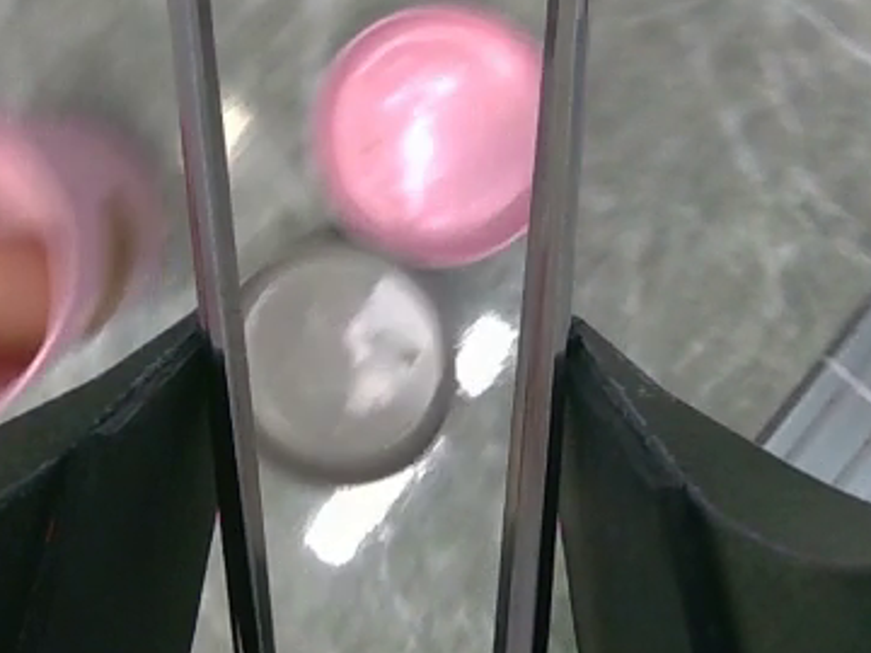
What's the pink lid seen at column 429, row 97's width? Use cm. 9.8
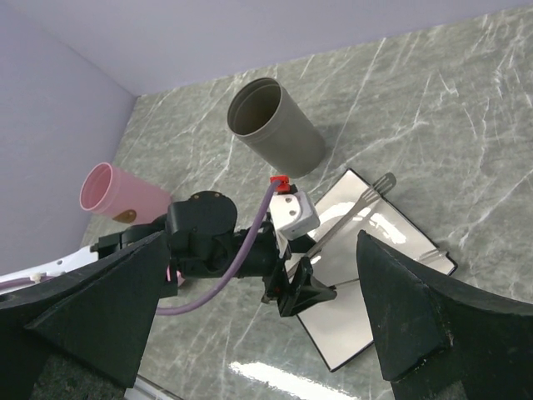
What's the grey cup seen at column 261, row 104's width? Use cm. 9.6
